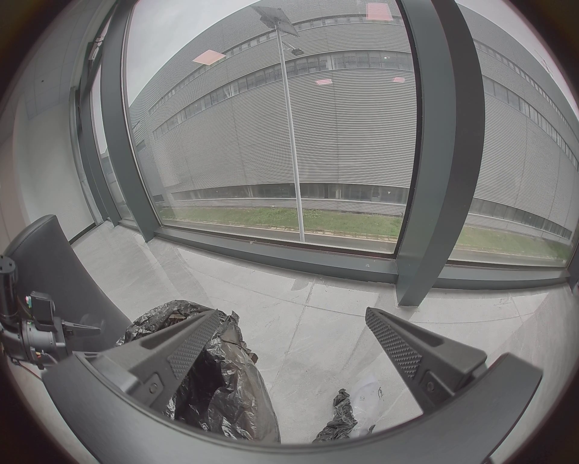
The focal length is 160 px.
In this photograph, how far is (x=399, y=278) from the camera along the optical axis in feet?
1.247

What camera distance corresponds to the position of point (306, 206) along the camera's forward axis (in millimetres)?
500

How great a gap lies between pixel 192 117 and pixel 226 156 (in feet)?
0.782

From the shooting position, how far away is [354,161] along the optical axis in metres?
0.378

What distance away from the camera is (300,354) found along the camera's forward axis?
304mm

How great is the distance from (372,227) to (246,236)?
0.485m

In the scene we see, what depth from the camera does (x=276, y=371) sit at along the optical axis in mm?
277

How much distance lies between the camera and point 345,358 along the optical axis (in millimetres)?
280

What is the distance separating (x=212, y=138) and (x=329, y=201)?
479 mm

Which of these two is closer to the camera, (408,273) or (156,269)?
(408,273)

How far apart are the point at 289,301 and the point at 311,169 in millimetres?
385

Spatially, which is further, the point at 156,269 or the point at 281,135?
the point at 156,269

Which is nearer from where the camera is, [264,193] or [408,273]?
[408,273]

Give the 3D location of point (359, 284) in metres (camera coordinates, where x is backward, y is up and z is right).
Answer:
(-0.440, -0.156, 0.214)

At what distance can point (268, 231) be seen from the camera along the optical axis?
0.609 meters

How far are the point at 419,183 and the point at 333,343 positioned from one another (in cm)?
43.1

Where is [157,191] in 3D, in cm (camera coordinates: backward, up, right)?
(-78.6, 25.9, -81.8)

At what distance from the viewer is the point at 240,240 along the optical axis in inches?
25.65

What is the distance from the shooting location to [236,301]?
0.447m

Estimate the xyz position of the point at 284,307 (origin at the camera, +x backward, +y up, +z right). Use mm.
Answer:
(-417, -207, -12)

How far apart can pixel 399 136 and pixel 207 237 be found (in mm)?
828
